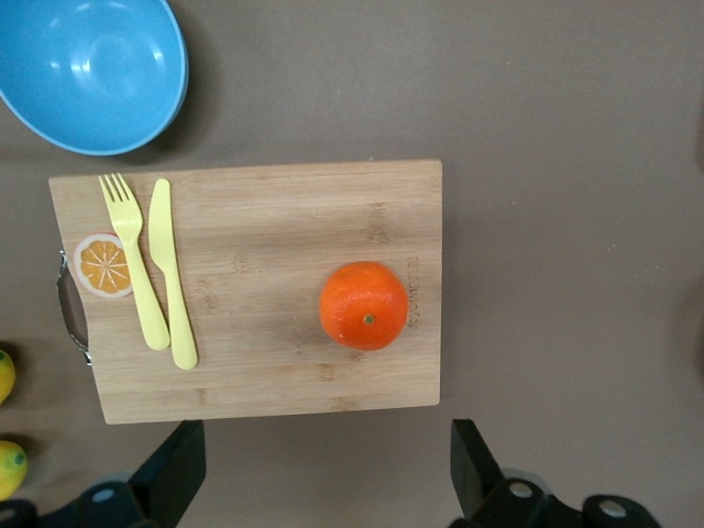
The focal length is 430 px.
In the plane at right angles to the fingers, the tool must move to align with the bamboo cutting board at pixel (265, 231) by 0.07 m left and 0.08 m up.
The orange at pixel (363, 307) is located 0.17 m from the end effector's fingertips.
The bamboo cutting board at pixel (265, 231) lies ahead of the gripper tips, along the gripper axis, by 0.21 m.
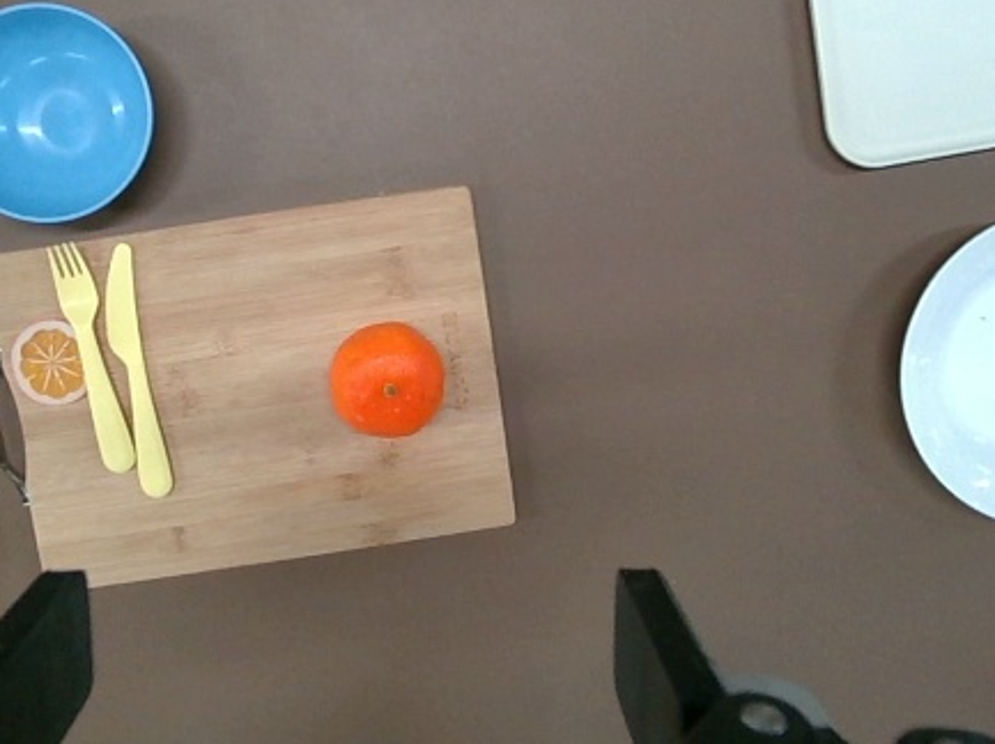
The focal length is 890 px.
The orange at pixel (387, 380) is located 0.39 m from the end effector's fingertips.
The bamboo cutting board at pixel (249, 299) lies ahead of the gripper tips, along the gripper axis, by 0.44 m.
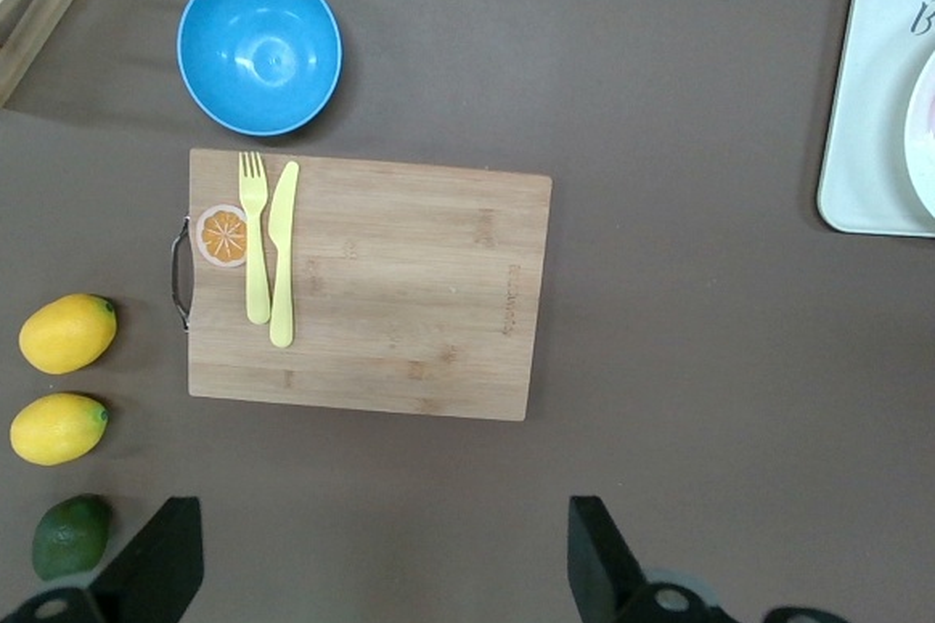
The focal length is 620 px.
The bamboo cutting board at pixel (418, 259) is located 0.42 m from the end effector's fingertips.
